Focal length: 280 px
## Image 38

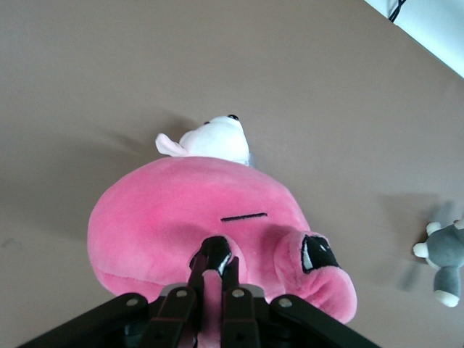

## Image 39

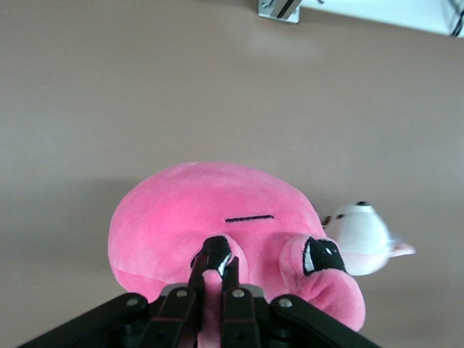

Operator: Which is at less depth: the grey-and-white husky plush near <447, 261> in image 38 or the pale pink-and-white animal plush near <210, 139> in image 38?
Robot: the pale pink-and-white animal plush
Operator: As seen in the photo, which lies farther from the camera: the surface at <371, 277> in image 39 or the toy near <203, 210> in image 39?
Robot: the surface at <371, 277> in image 39
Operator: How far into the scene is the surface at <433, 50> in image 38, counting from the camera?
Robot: 0.650 meters
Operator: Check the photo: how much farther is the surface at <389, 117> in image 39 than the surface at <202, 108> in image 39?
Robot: 0.076 meters
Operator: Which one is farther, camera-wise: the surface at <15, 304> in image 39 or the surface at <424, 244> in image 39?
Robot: the surface at <424, 244> in image 39
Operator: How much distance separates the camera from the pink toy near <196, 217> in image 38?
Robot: 0.190 meters
